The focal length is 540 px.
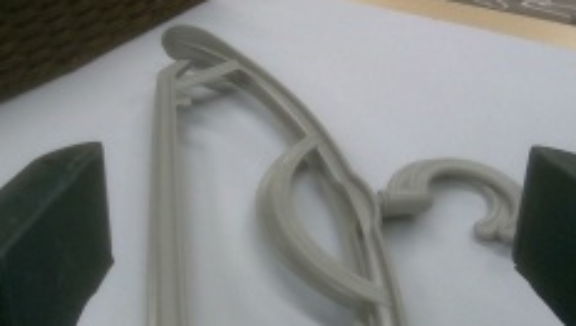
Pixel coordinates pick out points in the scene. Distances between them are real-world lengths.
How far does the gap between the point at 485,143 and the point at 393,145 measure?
0.056 meters

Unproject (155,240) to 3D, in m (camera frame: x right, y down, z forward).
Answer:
(-0.069, 0.040, 0.280)

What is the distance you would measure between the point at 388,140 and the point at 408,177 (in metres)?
0.045

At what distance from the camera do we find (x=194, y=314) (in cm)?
24.7

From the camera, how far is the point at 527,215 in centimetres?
10.0

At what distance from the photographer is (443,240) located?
277 mm

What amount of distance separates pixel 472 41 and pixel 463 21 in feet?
0.279

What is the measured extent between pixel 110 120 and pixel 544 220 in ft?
1.086

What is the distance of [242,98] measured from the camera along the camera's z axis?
1.287 feet

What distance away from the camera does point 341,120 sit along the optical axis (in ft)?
1.196

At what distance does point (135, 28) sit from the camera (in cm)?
47.7

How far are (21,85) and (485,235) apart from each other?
34.3cm

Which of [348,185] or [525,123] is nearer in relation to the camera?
[348,185]

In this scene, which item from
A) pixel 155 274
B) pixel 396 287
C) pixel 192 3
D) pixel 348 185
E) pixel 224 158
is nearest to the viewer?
pixel 396 287

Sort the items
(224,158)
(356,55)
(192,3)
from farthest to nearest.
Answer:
1. (192,3)
2. (356,55)
3. (224,158)

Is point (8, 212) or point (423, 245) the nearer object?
point (8, 212)

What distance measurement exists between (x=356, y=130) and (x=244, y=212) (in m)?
0.102

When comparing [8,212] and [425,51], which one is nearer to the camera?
[8,212]

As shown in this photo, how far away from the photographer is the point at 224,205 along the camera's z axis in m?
0.302

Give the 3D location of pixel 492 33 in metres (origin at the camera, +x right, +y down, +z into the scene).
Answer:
(0.172, -0.109, 0.458)

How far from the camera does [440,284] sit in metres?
0.255

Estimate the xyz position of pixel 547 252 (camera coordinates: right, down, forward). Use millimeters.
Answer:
(44, 15, 95)

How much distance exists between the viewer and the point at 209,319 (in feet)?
0.802
